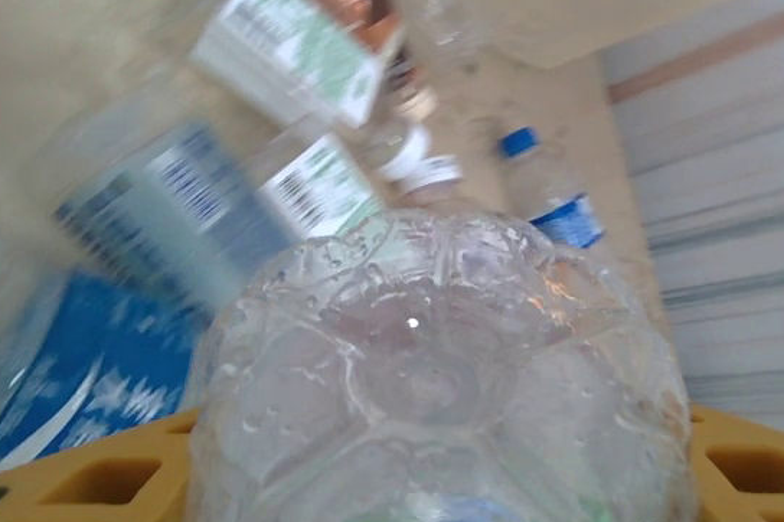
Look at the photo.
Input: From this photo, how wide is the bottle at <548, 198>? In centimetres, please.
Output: 5.5 centimetres
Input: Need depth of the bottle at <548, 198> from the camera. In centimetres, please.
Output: 47.1 centimetres
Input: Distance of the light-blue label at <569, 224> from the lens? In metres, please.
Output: 0.465 metres
